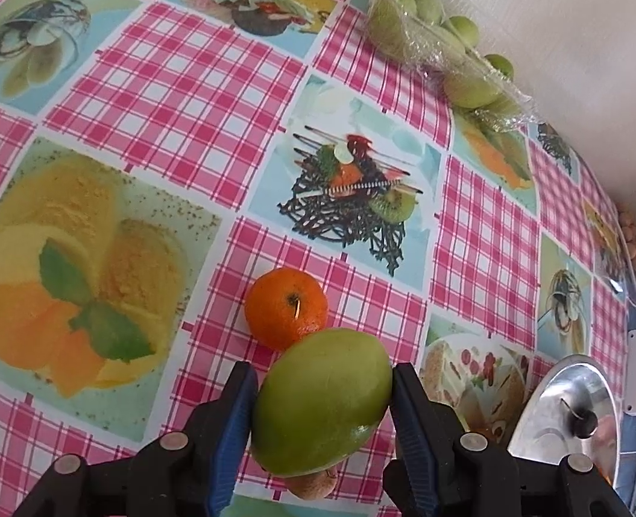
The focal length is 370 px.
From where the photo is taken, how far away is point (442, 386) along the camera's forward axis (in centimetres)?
21.0

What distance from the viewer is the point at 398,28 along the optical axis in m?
0.238

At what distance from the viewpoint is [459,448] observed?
0.071 metres

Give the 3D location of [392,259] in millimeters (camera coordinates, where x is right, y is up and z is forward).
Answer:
(44, -1, 218)

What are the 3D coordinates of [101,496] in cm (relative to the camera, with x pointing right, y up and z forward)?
(-4.7, -5.1, 5.7)

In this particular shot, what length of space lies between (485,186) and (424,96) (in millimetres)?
91

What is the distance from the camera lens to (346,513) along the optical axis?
16.1 centimetres

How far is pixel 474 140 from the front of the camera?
293 millimetres

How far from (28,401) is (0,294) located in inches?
1.96

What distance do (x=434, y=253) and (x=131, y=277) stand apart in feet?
0.600

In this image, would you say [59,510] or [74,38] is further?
[74,38]

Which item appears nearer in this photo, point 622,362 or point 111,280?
point 111,280

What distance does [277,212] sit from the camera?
0.639ft

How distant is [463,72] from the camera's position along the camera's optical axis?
9.85 inches

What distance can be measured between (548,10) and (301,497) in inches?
19.04

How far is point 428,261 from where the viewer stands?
0.760 feet

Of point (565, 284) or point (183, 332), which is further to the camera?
point (565, 284)

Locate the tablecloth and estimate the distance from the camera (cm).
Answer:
(168, 90), 18.5 cm

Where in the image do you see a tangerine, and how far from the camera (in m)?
(286,308), 0.151 m

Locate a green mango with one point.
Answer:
[321,401]
